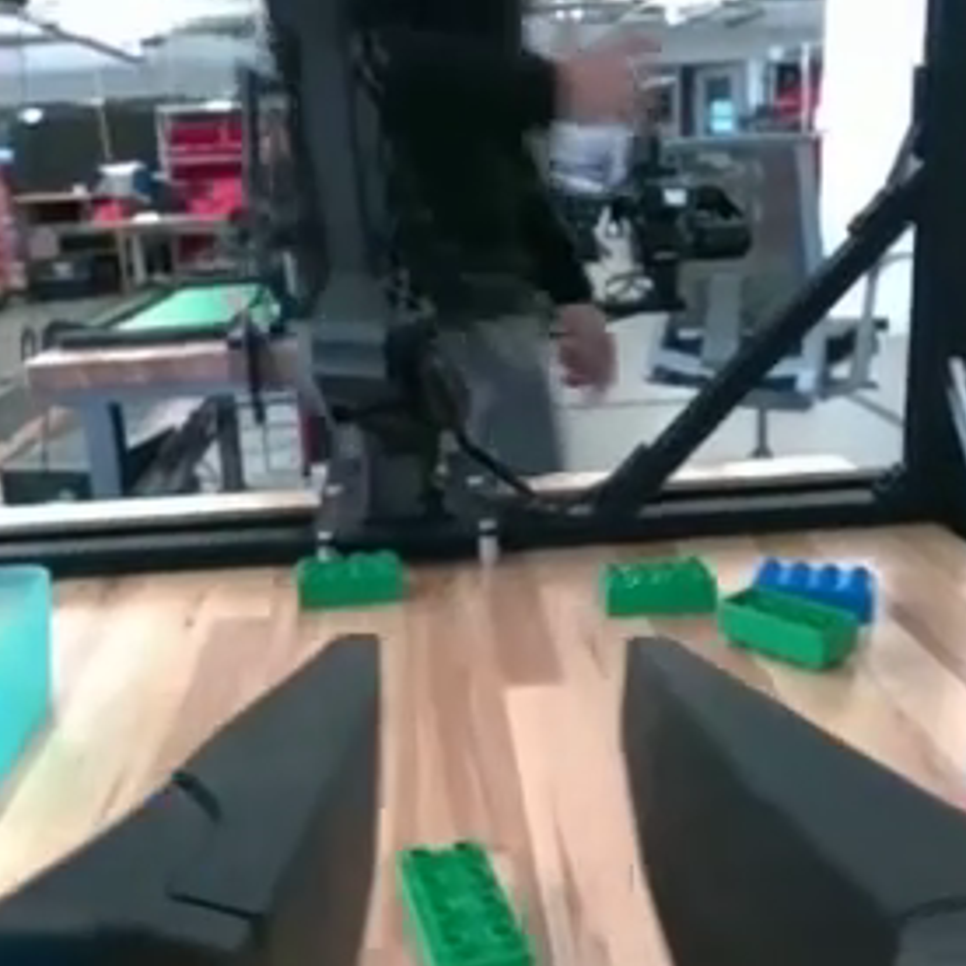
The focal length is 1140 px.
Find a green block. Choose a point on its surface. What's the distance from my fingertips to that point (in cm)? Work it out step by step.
Where the fingertips would meet: pixel (523, 695), depth ≈ 11.0 cm
Green block: pixel (474, 953), depth ≈ 34.9 cm
Forward = object depth - fingertip depth = 34.9 - 11.0 = 23.9 cm
Right of the fingertips ≈ 0.7 cm
Down from the fingertips ≈ 12.2 cm
Straight-line distance = √(forward² + right² + down²) = √(23.9² + 0.7² + 12.2²) = 26.8 cm
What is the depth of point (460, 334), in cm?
67.7
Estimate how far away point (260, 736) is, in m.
0.082
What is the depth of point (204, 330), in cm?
184.9
